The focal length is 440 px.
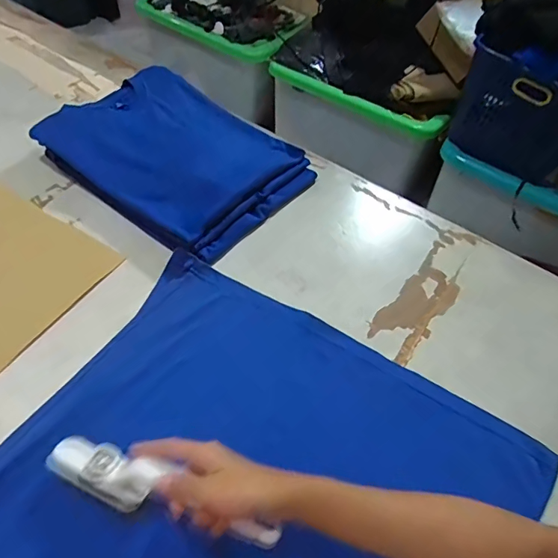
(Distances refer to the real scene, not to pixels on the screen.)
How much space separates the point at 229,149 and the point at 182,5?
1.582 metres

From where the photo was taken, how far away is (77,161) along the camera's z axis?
2.149 ft

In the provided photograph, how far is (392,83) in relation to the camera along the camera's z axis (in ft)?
5.343

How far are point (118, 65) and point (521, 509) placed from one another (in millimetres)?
996

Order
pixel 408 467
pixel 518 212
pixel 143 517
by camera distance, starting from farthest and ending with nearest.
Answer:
pixel 518 212 → pixel 408 467 → pixel 143 517

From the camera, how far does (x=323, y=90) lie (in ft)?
5.294

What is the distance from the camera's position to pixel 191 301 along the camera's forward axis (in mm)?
575

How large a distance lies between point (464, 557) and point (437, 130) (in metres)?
1.453

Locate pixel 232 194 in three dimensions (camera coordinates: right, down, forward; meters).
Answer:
(-0.068, -0.122, 0.638)

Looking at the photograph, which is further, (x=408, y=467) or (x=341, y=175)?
(x=341, y=175)

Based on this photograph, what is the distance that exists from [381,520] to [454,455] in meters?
0.187

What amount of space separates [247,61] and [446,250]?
1464mm

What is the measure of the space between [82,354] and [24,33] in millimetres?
834

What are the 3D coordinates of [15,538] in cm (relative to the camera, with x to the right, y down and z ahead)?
(-22.6, 22.3, 37.8)

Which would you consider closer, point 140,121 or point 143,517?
point 143,517

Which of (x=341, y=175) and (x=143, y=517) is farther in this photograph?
(x=341, y=175)

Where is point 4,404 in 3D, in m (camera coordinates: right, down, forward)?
(-0.286, 0.131, 0.460)

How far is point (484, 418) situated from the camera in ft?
1.617

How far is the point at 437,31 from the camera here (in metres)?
1.499

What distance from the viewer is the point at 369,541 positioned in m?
0.338

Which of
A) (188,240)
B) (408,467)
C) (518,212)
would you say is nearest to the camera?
(408,467)

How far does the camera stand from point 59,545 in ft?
1.248

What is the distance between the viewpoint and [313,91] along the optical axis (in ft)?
5.318
